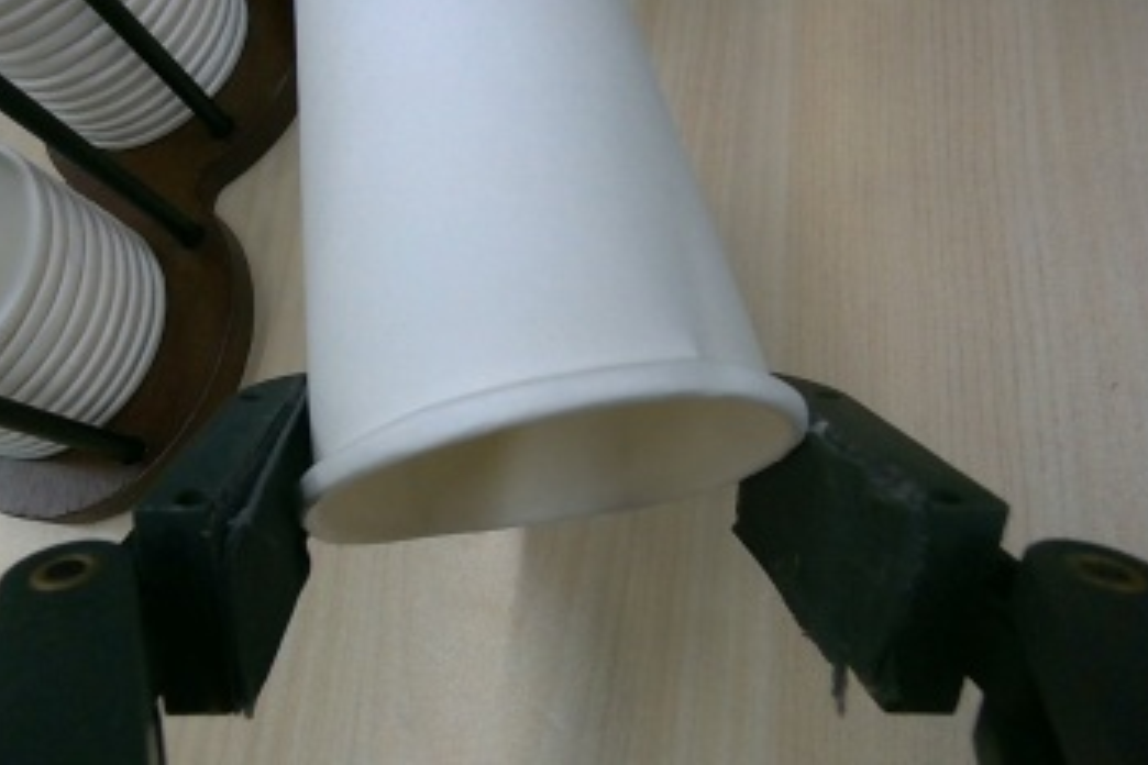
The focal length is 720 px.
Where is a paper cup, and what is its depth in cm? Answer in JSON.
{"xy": [545, 387], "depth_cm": 6.0}
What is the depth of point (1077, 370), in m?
0.139
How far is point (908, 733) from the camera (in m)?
0.124
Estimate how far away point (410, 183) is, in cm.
7.2
